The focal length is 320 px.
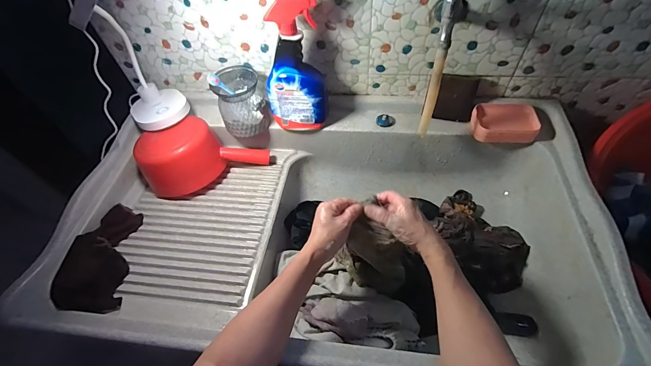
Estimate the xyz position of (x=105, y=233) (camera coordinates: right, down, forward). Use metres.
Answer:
(-0.445, 0.102, 0.640)

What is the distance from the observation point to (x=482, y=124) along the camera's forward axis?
27.27 inches

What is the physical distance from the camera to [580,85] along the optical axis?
669mm

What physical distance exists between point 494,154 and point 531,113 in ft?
0.359

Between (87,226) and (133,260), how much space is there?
4.97 inches

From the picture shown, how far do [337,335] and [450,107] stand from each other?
0.522 m

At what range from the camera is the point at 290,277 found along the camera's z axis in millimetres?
476

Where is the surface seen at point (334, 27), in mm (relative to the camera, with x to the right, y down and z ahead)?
(19, -309, 632)

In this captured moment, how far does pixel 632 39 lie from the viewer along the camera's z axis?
584 millimetres

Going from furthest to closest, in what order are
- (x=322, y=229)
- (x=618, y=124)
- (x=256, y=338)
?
(x=618, y=124) → (x=322, y=229) → (x=256, y=338)

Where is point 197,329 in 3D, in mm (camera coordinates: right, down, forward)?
(-199, 229, 496)

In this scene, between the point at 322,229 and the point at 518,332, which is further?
the point at 518,332

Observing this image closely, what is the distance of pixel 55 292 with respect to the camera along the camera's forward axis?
0.533 m

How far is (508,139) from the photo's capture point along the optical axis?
671 mm

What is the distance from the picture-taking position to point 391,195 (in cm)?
55.7

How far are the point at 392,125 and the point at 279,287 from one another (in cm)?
44.6

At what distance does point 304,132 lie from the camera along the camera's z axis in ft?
2.450

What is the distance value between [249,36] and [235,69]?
79mm

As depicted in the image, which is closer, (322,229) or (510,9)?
(322,229)

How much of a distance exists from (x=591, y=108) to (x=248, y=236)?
0.802 m

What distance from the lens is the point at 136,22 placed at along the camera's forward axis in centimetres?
67.9

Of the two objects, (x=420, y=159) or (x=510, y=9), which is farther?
(x=420, y=159)

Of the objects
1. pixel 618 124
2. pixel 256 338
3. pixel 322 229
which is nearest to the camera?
pixel 256 338
